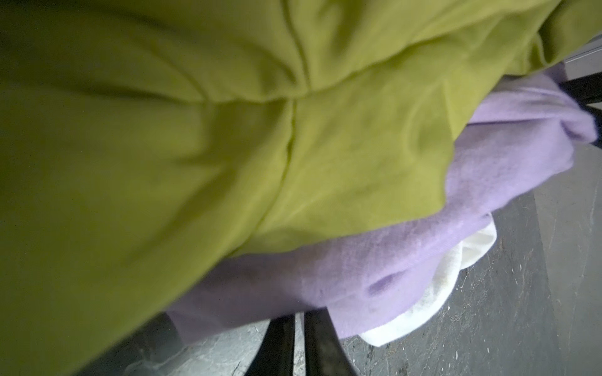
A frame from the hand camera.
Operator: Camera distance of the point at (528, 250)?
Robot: about 41.0 centimeters
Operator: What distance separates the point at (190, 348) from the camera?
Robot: about 9.7 centimeters
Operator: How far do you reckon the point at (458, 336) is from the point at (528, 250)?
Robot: about 32.9 centimeters
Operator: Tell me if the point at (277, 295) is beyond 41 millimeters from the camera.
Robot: yes
